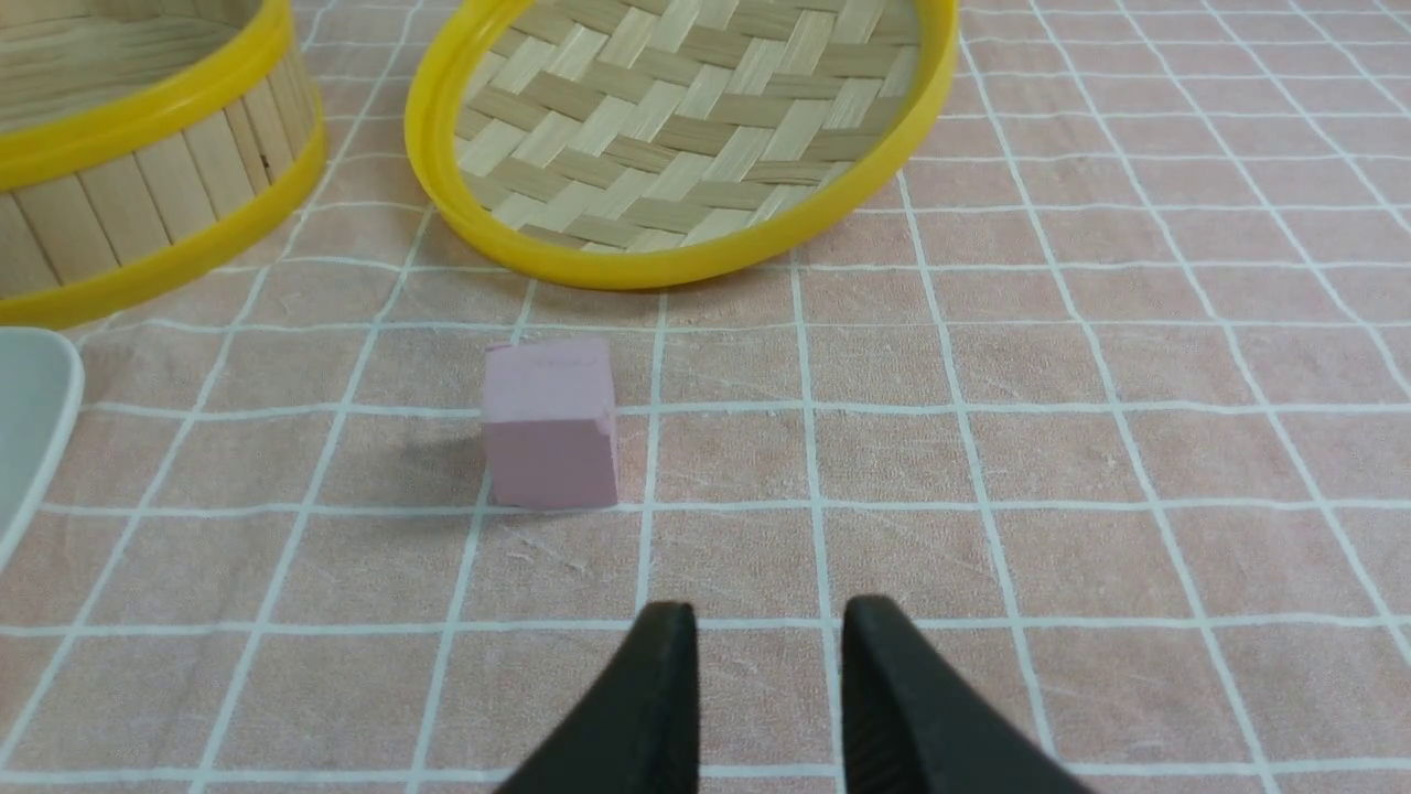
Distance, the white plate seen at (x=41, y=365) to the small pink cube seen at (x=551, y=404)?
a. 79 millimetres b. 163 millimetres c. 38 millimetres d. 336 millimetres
b
